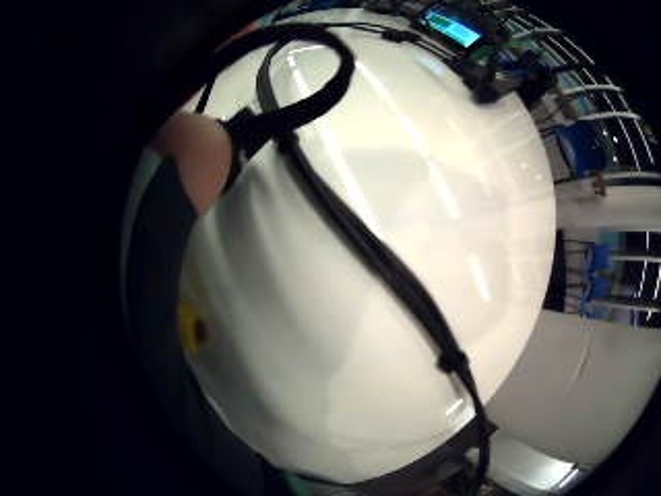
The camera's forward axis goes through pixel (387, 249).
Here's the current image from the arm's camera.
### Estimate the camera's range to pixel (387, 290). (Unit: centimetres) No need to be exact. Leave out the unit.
9

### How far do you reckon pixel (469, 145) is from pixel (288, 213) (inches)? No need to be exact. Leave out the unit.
6

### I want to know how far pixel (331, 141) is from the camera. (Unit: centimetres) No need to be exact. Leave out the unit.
9

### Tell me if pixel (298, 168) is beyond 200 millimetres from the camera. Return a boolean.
False

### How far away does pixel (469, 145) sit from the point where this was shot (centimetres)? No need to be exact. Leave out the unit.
12

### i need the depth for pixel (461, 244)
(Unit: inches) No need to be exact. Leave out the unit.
4

